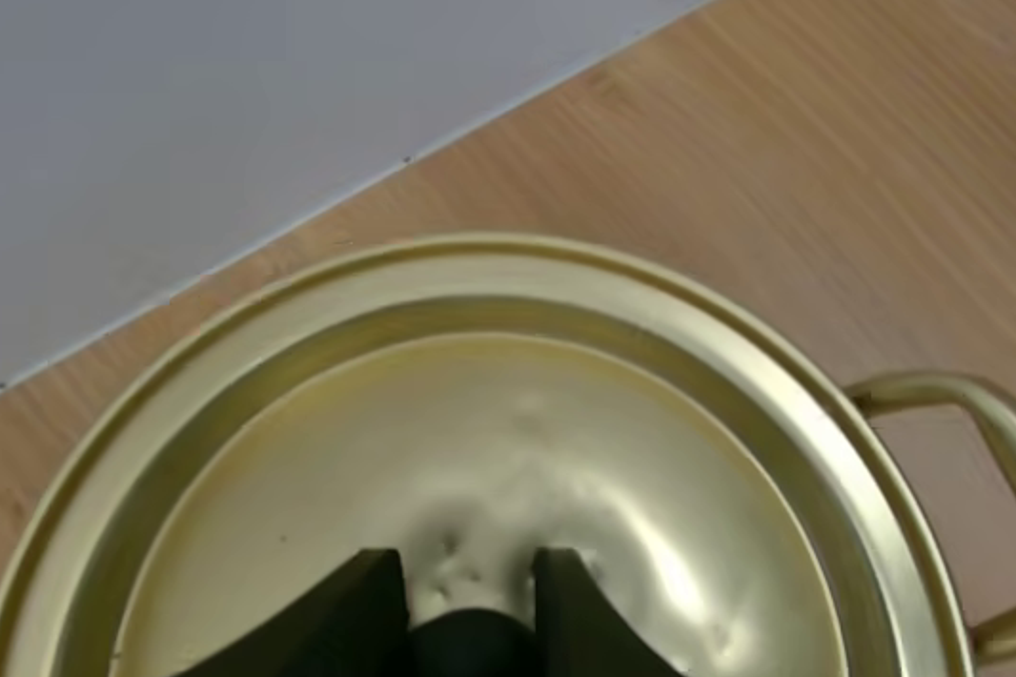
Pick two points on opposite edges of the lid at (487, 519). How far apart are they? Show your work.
Physical size ≈ 15.7 cm
Opposite edges: (61, 475), (941, 566)
Size in the image = sqrt((941 - 61)^2 + (566 - 475)^2) = 885 px
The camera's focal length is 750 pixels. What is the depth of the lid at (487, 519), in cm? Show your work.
Depth = focal length * physical size / size in the image = 750 * 15.7 / 885 = 13.3 cm
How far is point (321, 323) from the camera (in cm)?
14.0
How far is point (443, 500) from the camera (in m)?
0.141
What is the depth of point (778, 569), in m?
0.136
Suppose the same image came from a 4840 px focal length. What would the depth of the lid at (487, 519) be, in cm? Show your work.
Depth = focal length * physical size / size in the image = 4840 * 15.7 / 885 = 85.9 cm
